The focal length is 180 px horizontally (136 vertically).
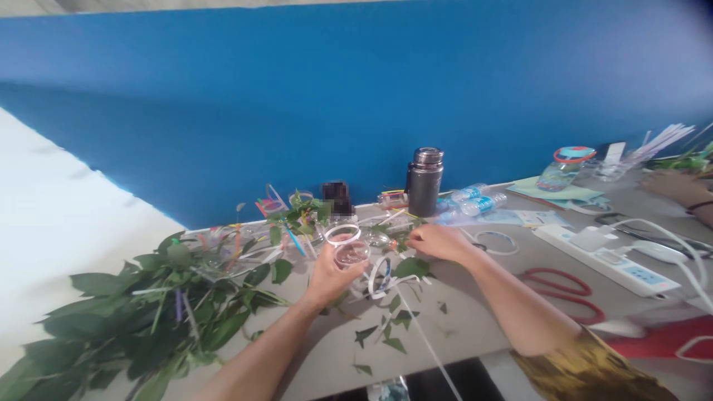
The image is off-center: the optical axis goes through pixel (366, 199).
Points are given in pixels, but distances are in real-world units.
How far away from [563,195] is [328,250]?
787mm

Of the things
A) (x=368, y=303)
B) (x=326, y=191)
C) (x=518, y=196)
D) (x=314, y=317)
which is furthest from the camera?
(x=518, y=196)

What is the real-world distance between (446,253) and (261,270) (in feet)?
1.374

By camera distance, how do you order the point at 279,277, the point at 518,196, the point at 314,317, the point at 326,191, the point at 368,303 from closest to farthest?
1. the point at 314,317
2. the point at 368,303
3. the point at 279,277
4. the point at 326,191
5. the point at 518,196

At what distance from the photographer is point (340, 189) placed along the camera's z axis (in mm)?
554

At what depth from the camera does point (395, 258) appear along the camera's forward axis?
41.5 centimetres

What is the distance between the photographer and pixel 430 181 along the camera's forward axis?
1.521 ft

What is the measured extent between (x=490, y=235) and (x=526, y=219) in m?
0.154

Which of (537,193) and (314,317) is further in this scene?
(537,193)

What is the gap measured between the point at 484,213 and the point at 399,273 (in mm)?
382

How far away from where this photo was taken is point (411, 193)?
0.517 metres

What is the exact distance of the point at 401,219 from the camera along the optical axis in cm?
45.8

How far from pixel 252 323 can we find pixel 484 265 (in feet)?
1.373

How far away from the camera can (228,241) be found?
52.6 centimetres

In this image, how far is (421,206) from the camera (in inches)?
20.89

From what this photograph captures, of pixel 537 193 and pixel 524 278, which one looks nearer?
pixel 524 278

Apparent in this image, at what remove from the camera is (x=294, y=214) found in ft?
1.371

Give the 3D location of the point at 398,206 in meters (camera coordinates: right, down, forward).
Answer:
(0.112, 0.032, 0.619)

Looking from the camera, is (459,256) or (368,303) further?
(368,303)

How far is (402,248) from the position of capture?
433 millimetres

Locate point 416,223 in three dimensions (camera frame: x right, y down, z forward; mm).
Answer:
(150, 98, 525)

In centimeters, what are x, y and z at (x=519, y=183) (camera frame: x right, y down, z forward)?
(59.4, -8.0, 68.4)

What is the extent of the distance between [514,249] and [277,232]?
1.724 ft
